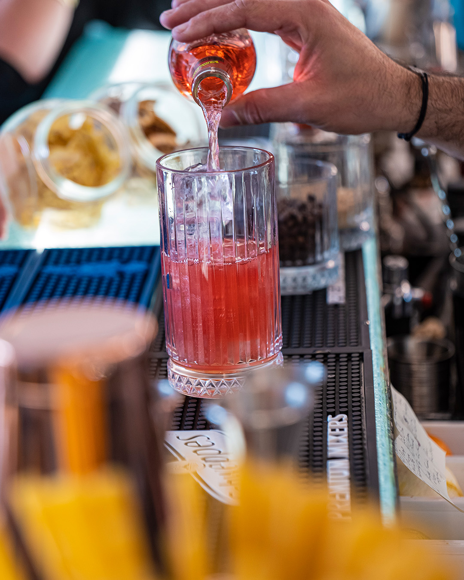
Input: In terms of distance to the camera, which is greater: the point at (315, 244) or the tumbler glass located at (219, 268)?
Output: The point at (315, 244)
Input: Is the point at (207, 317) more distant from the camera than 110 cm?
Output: No
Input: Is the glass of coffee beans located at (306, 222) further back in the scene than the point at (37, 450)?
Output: Yes
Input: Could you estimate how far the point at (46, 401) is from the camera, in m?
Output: About 0.402 m
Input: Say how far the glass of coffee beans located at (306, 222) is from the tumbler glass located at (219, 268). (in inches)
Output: About 7.1 in
